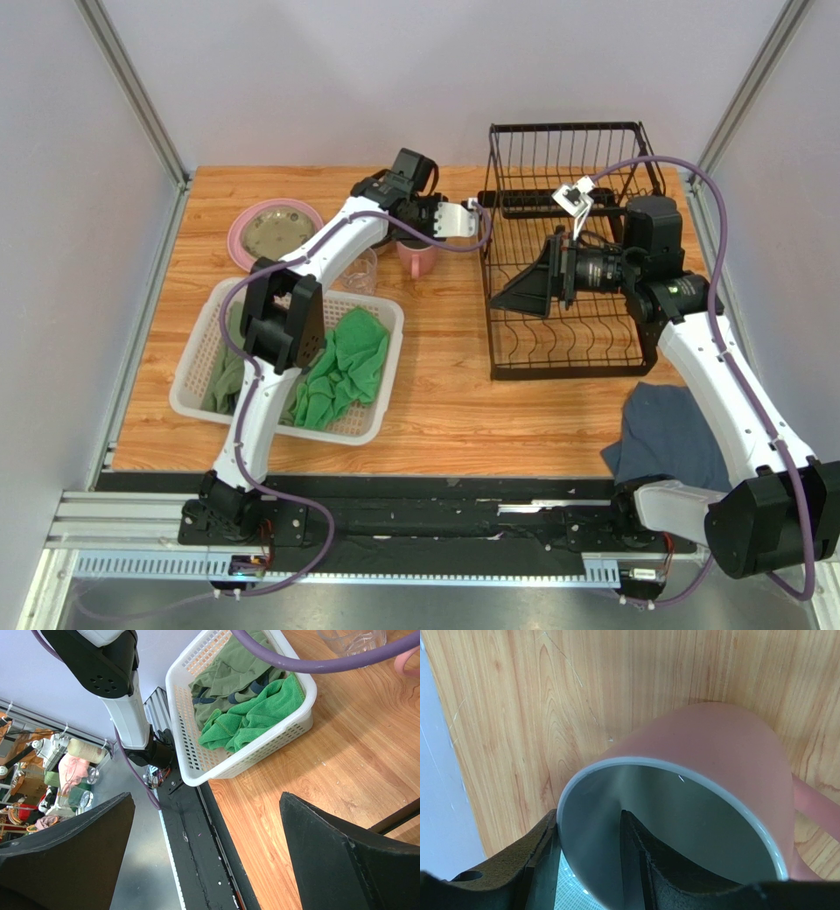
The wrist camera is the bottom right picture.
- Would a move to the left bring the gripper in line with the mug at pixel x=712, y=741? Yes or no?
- no
